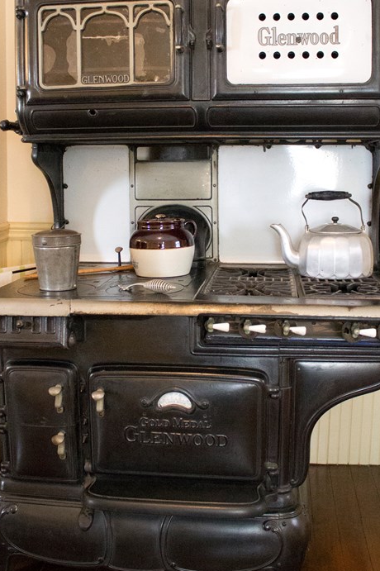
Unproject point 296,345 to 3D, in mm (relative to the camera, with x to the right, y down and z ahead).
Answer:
(286, 161, 1795)

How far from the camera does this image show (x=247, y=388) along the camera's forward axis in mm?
1822

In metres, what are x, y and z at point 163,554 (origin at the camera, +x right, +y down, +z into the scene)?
(-0.07, 0.74, 1.88)

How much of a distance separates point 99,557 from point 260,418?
603mm

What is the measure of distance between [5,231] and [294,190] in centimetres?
116

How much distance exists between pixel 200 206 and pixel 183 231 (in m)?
0.29

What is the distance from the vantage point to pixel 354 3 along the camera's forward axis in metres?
1.91

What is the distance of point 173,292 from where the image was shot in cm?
190

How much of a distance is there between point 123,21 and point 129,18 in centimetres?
2

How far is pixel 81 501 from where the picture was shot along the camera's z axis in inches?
75.9

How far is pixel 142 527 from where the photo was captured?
188 cm

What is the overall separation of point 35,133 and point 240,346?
3.17 ft

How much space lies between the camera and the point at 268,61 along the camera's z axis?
1.96 m

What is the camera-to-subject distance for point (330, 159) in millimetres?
2359

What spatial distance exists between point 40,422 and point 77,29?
1.18m

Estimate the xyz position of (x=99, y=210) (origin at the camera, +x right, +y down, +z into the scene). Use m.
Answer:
(-0.34, -0.28, 2.48)

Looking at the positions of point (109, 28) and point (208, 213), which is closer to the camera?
point (109, 28)

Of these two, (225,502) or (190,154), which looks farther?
(190,154)

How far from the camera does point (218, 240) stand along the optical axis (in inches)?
95.4

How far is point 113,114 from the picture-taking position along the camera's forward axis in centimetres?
203
